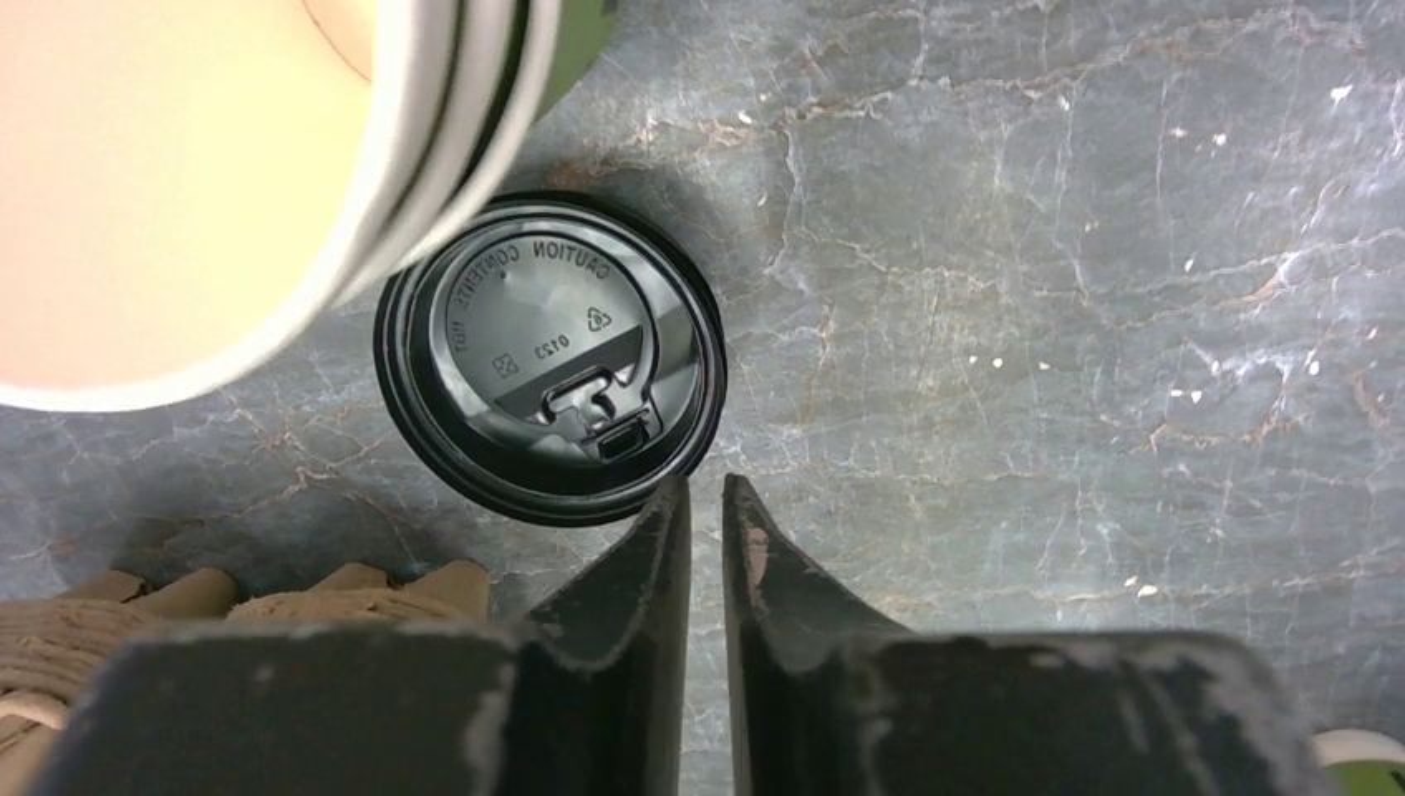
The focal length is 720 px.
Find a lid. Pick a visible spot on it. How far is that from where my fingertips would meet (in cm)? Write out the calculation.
Where the fingertips would meet: at (704, 490), depth: about 14.9 cm
Lid: at (554, 360), depth: about 20.3 cm
Ahead = object depth - fingertip depth = 20.3 - 14.9 = 5.4 cm
Right of the fingertips: about -4.3 cm
Down from the fingertips: about -3.0 cm
Total distance = sqrt(ahead^2 + right^2 + down^2) = sqrt(5.4^2 + (-4.3)^2 + (-3.0)^2) = 7.5 cm
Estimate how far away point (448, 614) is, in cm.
23.1
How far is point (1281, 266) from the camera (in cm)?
19.3
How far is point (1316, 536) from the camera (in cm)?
23.4
